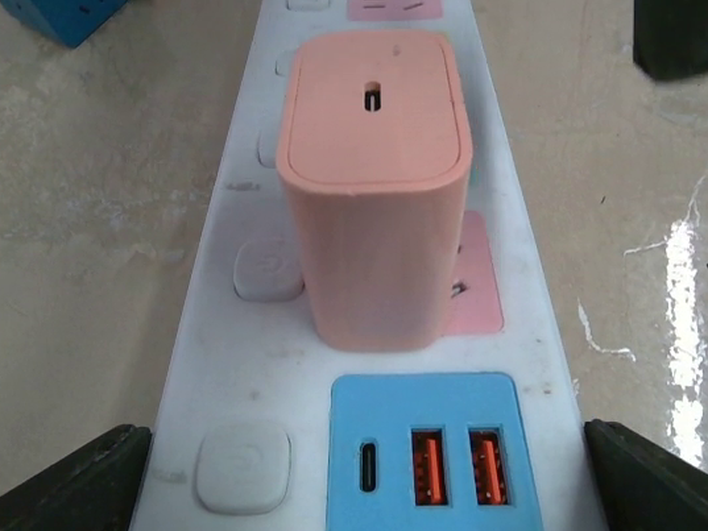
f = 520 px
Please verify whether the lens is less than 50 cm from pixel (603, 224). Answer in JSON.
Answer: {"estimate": true}
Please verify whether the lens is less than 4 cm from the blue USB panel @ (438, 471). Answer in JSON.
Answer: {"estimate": false}
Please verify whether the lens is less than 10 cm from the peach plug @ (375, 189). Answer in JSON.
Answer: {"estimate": true}
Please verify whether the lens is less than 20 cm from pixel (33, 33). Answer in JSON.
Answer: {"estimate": false}
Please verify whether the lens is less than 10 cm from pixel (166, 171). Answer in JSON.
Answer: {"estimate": false}
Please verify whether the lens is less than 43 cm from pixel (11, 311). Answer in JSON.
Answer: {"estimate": true}
